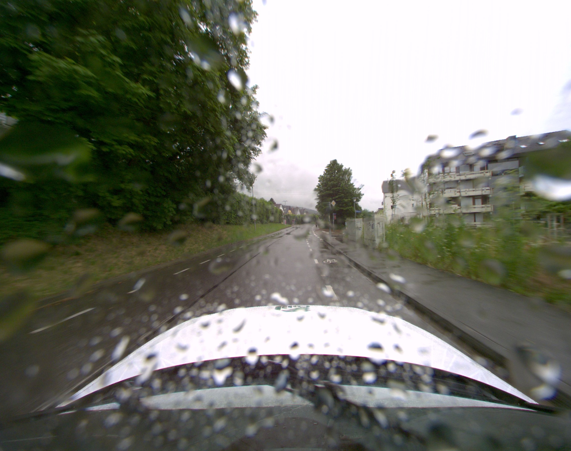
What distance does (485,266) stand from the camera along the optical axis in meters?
4.90

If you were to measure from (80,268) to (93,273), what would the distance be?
0.66 m

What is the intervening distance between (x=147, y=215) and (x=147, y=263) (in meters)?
4.79

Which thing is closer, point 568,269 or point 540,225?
point 568,269

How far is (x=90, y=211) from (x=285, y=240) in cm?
1296

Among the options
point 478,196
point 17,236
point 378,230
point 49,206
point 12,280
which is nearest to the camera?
point 12,280

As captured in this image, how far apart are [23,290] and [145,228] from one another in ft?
23.4

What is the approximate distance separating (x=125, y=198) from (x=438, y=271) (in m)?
12.2

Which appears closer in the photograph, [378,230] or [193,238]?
[378,230]

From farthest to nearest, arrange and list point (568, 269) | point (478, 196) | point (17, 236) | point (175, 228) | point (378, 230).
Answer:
1. point (478, 196)
2. point (175, 228)
3. point (378, 230)
4. point (17, 236)
5. point (568, 269)

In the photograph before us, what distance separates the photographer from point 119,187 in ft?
31.7

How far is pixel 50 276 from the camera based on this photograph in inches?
223

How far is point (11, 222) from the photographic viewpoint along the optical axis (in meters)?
5.66

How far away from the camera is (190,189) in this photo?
12020 millimetres

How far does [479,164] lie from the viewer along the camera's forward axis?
34969 millimetres

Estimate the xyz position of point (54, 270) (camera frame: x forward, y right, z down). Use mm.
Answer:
(5991, -6591, 1290)

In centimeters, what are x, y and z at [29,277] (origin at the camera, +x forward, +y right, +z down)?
(538, -655, 133)

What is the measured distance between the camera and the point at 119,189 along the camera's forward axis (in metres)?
10.0

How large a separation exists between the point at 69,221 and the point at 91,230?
135cm

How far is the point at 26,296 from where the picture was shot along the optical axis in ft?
15.2

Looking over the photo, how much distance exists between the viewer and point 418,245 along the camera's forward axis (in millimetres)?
7904

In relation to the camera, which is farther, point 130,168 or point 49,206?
point 130,168

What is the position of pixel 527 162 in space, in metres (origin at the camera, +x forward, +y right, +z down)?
(32.41, 36.10, -9.30)
